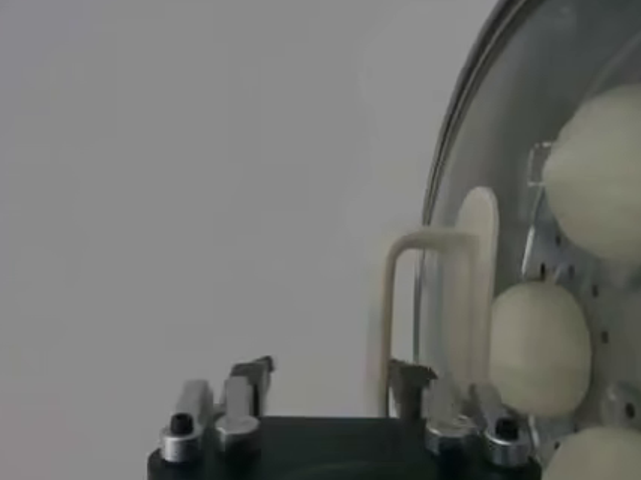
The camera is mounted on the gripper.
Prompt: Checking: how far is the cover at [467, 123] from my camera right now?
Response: around 26.8 cm

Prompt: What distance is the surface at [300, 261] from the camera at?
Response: around 52.5 cm

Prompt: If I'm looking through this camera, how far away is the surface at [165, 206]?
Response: around 51.5 cm

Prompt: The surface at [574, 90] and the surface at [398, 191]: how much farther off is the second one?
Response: around 28.3 cm

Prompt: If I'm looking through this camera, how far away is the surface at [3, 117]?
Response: around 49.2 cm

